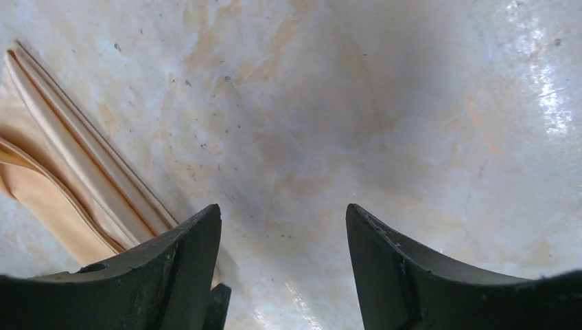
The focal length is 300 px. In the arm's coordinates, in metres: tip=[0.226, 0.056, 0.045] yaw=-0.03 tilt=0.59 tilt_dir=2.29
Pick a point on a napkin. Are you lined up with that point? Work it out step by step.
Napkin: at (61, 179)
Spot straight below the gripper: (308, 178)
Gap right in the picture ≈ -0.254 m
Gap up in the picture ≈ -0.055 m
Picture right, in the arm's axes = (cos(yaw), sin(yaw)) = (cos(-0.03), sin(-0.03)) = (1.000, -0.030)
Picture up, in the arm's axes = (-sin(yaw), cos(yaw)) = (0.030, 1.000)
Move = gap right × picture right + gap up × picture up = -0.254 × (1.000, -0.030) + (-0.055) × (0.030, 1.000) = (-0.256, -0.047) m
New position = tip + move = (0.226, 0.056) + (-0.256, -0.047) = (-0.030, 0.009) m
Distance to move = √((-0.256)² + (-0.047)²) = 0.260 m
Lined up (within 0.02 m)? 0.260 ≥ 0.02, so no
